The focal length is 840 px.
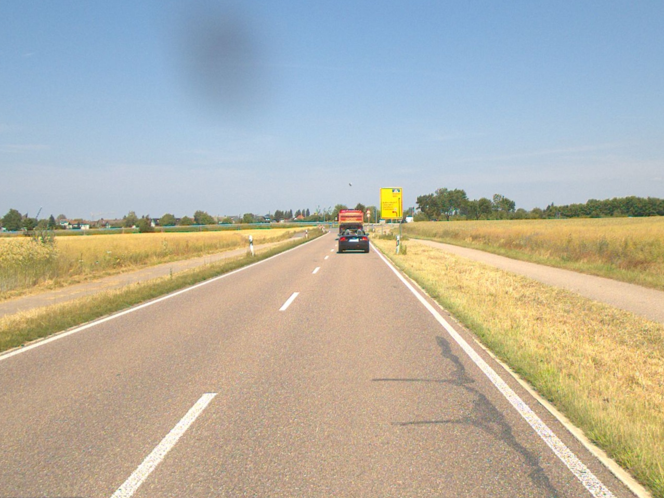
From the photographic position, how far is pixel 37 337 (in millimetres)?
12374

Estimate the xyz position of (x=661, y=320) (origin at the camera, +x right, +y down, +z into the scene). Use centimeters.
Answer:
(555, 115, 1391)

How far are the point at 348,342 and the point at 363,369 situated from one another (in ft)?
7.01

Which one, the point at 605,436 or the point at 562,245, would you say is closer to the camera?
the point at 605,436

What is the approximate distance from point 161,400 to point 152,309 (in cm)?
921

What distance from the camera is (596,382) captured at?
801 cm

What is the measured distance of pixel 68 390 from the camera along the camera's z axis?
811cm

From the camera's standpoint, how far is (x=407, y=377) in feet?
27.9

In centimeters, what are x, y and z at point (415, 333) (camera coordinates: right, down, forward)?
(119, 116, 1197)

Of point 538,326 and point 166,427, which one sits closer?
point 166,427

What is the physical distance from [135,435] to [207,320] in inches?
304

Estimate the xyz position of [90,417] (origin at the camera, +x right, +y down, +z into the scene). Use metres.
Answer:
(-1.94, 1.29, 6.91)

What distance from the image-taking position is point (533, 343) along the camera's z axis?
34.5 ft

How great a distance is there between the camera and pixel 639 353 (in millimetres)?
11035

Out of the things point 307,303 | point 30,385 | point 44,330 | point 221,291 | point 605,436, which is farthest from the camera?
point 221,291

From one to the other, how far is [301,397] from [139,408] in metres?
1.42

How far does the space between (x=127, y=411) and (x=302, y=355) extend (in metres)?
3.25

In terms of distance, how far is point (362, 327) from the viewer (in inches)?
500

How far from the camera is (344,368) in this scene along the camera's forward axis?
354 inches

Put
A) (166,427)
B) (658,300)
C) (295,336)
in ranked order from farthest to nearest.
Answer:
(658,300)
(295,336)
(166,427)

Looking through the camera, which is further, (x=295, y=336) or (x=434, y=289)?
(x=434, y=289)

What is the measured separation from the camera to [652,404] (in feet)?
23.2

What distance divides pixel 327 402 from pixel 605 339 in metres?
5.98
